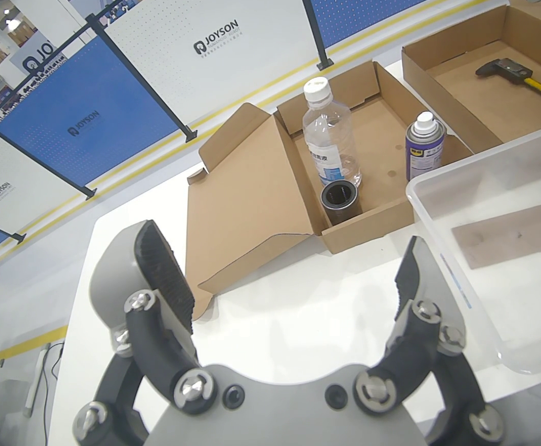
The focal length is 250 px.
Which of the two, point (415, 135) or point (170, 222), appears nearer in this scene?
point (415, 135)

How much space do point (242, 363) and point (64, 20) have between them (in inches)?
118.95

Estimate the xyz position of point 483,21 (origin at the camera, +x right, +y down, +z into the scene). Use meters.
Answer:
(0.394, -0.377, 0.396)

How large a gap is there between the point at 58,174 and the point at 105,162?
1.883ft

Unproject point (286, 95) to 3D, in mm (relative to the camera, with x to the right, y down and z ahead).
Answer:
(142, -1142, 2176)

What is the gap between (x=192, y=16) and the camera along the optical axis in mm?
1838

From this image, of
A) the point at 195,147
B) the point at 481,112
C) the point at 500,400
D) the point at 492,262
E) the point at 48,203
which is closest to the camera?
the point at 500,400

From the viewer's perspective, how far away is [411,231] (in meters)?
0.329

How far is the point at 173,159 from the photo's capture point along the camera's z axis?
8.397ft

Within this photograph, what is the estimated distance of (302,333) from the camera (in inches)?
12.85

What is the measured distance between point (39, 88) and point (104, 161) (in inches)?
34.28

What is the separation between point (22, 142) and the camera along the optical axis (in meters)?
2.424

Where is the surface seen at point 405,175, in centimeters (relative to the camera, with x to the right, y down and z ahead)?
(21.3, -7.5, 37.3)

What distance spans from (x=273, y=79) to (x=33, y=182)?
10.104ft

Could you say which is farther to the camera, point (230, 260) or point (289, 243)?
point (230, 260)

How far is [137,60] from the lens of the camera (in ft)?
6.638

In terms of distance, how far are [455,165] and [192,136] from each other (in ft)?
8.706

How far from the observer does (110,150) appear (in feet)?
8.740

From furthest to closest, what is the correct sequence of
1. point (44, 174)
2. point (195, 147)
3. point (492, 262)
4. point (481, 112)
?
1. point (44, 174)
2. point (195, 147)
3. point (481, 112)
4. point (492, 262)

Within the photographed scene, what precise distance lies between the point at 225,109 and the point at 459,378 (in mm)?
2747

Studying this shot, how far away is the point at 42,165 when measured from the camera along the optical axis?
105.87 inches

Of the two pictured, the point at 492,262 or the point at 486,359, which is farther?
the point at 492,262

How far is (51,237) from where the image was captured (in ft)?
9.791
